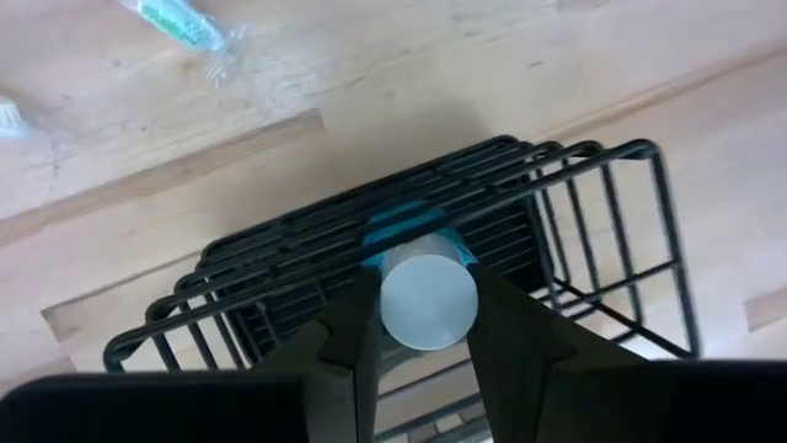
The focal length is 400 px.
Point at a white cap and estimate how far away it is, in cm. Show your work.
Position in the image: (427, 291)
Edge pixels: (429, 254), (429, 350)
Apparent span = 350 − 254 = 96 px
True span ≈ 2.2 cm
Depth = focal length × true span / apparent span = 400 × 2.2 / 96 = 9.2 cm
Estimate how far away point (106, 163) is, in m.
0.179
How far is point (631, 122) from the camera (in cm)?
21.8
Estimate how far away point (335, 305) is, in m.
0.080
